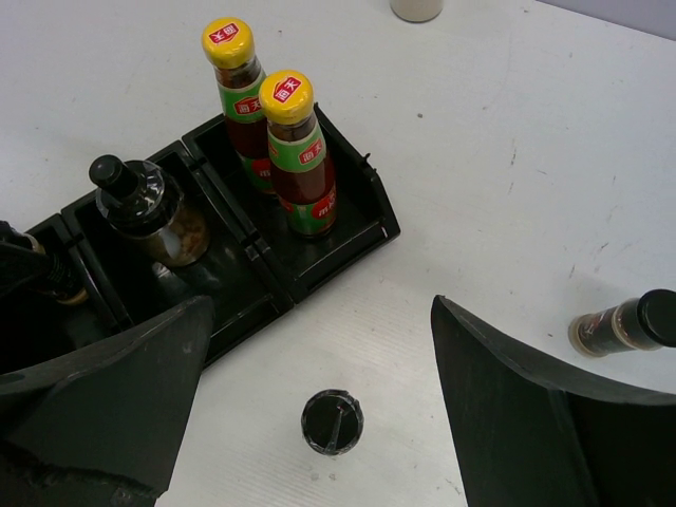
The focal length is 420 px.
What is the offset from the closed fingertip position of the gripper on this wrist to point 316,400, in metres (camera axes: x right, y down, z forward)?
(-0.008, 0.077, 0.125)

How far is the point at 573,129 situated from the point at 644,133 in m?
0.077

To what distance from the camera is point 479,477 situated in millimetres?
100

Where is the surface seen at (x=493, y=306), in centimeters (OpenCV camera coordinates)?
(14.9, 4.5, 39.5)

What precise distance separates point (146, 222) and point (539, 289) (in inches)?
14.14

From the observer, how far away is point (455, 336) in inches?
4.74

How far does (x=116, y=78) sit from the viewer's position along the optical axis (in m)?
0.495

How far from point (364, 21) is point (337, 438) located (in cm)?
47.9

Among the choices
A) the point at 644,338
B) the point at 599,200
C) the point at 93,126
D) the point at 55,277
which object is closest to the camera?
the point at 644,338

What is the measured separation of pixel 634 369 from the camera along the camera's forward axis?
373mm

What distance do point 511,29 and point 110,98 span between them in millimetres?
491

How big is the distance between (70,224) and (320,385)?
259 mm

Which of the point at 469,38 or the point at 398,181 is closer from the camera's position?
the point at 398,181

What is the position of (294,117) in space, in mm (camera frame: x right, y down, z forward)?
(-27, -86, 251)

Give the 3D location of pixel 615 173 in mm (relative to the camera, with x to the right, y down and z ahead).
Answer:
(295, -92, 435)

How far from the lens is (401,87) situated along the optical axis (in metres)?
0.478

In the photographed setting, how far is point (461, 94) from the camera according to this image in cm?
47.2

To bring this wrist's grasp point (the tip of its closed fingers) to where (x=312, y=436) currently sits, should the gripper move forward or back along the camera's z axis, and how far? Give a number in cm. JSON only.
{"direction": "forward", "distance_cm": 11.8}

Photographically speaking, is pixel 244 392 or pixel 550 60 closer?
pixel 244 392

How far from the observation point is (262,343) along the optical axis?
39.2 cm

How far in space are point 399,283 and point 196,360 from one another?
0.292m

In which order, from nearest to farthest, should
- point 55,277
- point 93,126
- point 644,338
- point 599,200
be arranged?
1. point 644,338
2. point 55,277
3. point 599,200
4. point 93,126

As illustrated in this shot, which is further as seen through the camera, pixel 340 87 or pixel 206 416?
pixel 340 87

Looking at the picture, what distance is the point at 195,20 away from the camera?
0.519 meters

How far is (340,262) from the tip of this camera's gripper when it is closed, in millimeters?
229

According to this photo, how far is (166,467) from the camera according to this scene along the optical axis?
0.112m

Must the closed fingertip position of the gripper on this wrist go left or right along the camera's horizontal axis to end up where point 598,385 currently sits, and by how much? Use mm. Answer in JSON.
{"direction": "right", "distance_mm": 53}
